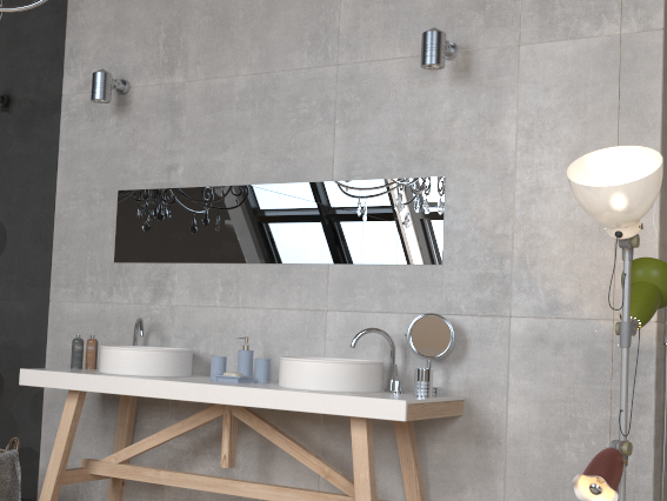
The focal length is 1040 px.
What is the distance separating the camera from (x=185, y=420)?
4721mm

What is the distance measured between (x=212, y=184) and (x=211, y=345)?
2.59 ft

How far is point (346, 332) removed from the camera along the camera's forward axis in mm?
4661

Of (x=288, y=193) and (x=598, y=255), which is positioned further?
(x=288, y=193)

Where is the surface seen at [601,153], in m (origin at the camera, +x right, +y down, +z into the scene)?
(0.78, -0.28, 3.09)

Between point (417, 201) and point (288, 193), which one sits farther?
point (288, 193)

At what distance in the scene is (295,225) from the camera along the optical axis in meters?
4.84

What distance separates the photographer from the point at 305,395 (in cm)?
408

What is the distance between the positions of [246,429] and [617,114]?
2173 millimetres

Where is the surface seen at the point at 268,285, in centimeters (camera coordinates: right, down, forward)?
(-30, 16, 489)

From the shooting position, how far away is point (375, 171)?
4.66m

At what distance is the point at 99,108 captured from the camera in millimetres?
5521

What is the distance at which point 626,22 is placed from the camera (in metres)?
3.53

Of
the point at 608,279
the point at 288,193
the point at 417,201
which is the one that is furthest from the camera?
the point at 288,193

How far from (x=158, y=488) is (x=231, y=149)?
1705 mm

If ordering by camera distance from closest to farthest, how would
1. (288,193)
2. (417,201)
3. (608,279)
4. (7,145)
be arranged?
(608,279)
(417,201)
(288,193)
(7,145)

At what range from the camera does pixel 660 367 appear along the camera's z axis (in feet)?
11.1

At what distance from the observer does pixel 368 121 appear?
470 centimetres

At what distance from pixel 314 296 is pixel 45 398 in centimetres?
175

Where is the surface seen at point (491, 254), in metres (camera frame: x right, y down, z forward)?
(0.65, 0.02, 4.36)

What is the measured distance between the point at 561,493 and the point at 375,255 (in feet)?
4.16

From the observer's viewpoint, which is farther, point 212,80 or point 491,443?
point 212,80

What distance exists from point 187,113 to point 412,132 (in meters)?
1.26
